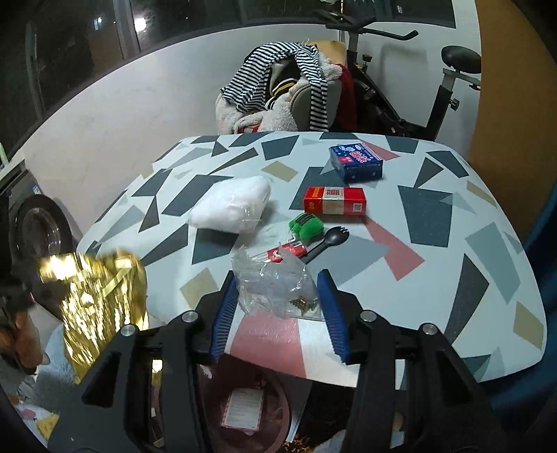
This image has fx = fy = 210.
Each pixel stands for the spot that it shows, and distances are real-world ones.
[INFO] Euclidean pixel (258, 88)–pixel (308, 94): 11.1 inches
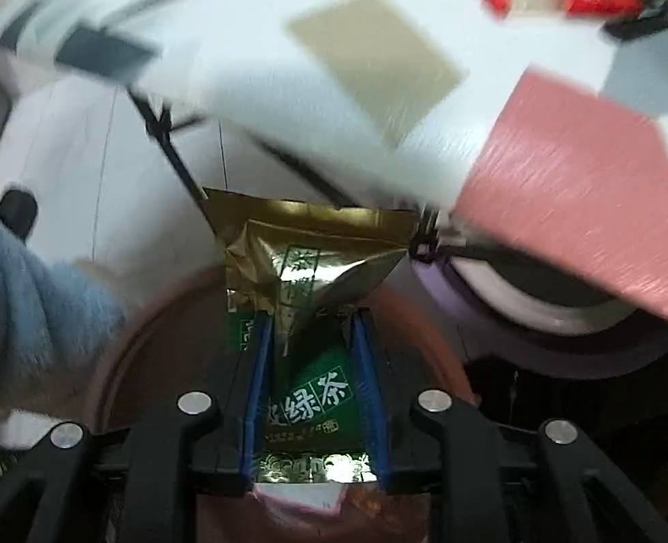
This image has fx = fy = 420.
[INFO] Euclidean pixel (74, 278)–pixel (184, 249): 13.0 inches
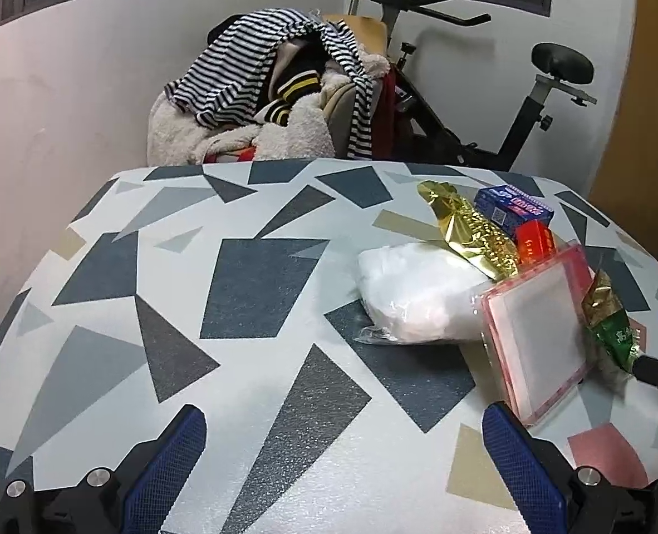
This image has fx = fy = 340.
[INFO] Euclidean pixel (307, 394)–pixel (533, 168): 52.4 inches
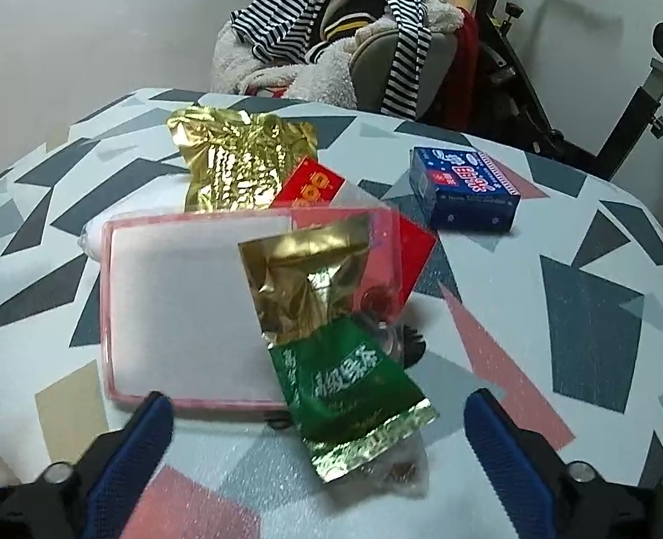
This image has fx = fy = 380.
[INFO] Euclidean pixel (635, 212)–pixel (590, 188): 3.1 inches
